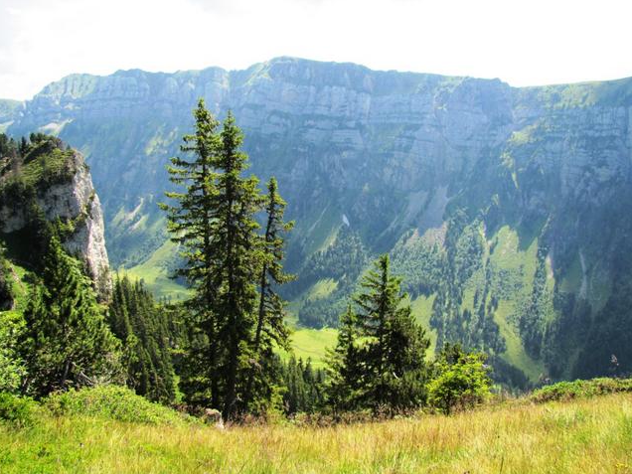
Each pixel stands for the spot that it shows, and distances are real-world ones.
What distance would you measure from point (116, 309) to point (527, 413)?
66.9 meters

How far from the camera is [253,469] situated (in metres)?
5.82

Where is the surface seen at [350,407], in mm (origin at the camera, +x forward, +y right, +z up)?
(31567, 2622, -13098)

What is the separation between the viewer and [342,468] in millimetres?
6001

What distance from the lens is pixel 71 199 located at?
6870 cm

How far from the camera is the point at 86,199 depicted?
7539 centimetres

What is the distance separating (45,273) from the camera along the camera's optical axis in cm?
2839

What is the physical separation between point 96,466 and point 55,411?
5345 millimetres

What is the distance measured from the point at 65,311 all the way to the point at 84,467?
26.4 metres

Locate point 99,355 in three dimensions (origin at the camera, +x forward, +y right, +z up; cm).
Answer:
(3027, -1590, -870)

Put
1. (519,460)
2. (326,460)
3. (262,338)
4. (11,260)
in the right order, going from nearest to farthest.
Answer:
1. (519,460)
2. (326,460)
3. (262,338)
4. (11,260)

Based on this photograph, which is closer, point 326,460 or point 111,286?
point 326,460

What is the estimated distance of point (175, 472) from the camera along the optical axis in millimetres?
5756

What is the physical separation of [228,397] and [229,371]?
1482 millimetres

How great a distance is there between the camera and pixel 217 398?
25870mm

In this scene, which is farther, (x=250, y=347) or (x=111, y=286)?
(x=111, y=286)

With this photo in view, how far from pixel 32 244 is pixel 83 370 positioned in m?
39.3

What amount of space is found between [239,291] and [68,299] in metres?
13.5

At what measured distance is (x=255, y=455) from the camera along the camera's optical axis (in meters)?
6.62

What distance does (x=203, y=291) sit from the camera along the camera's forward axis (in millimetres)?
24658

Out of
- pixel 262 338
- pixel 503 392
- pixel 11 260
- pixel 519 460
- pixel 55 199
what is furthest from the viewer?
pixel 55 199

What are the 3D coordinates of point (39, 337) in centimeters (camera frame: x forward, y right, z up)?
(2559, -1722, -625)

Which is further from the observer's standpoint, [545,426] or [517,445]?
[545,426]
